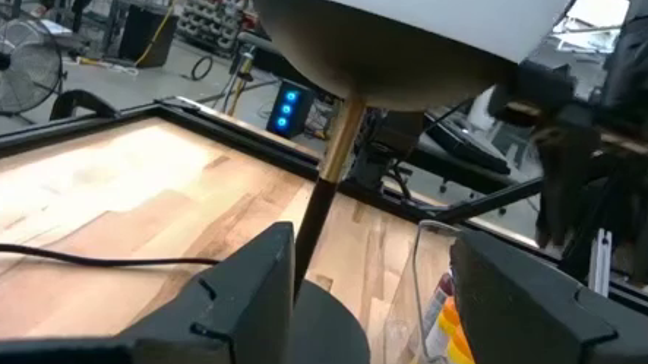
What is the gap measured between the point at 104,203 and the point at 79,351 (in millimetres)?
536

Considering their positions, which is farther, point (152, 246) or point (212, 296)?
point (152, 246)

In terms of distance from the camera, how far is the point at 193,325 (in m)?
0.062

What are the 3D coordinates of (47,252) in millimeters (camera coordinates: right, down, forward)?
(-232, 59, 403)

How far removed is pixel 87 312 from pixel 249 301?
1.166 feet

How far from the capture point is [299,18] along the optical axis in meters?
0.264

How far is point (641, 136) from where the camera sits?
0.293 metres

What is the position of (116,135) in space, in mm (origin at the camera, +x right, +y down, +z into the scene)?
(-306, -69, 701)

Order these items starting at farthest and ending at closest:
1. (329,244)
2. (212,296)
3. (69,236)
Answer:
(329,244)
(69,236)
(212,296)

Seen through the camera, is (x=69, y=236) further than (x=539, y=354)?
Yes

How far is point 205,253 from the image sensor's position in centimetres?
50.1

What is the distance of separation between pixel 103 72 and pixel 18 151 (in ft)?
10.334

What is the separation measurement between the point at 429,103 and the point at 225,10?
14.940 ft

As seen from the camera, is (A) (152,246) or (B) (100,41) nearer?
(A) (152,246)

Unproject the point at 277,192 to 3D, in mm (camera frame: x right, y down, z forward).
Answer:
(-69, 15, 705)

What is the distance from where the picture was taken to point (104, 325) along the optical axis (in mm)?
364

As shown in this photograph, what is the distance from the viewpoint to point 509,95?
0.952 ft

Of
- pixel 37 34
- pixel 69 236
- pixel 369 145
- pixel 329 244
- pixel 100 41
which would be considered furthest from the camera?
pixel 100 41

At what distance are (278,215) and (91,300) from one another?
11.38 inches

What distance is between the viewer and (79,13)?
3629mm

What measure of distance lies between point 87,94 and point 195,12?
13.421 ft

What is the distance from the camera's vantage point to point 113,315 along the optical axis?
376 mm

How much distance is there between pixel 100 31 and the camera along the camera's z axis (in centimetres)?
380.6
